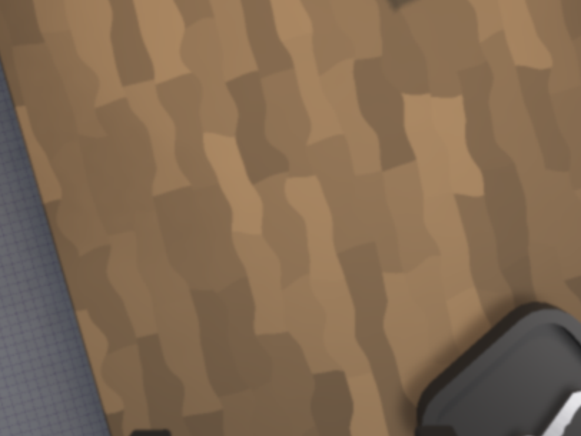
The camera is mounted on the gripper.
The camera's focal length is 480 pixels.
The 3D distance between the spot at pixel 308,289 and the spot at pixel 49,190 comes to 122 millimetres.
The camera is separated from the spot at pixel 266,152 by 213 millimetres.
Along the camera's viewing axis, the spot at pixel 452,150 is 210 millimetres out.
